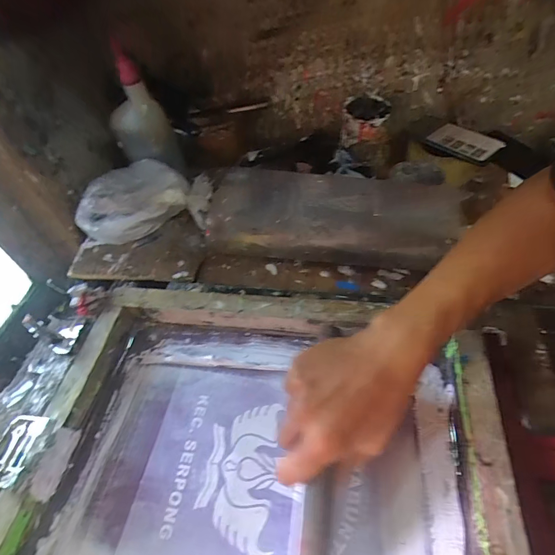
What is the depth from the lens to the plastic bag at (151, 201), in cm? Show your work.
Edges: (75, 212), (212, 189)
True size across the view ≈ 23.5 cm
Apparent size = sqrt((212 - 75)^2 + (212 - 189)^2) = 139 px
Focal length ≈ 350 px
Depth = focal length * true size / apparent size = 350 * 23.5 / 139 = 59.2 cm
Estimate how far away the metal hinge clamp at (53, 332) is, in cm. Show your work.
Edges: (21, 322), (84, 327)
True size across the view ≈ 7.6 cm
Apparent size = sqrt((84 - 21)^2 + (327 - 322)^2) = 63 px
Depth = focal length * true size / apparent size = 350 * 7.6 / 63 = 42.2 cm
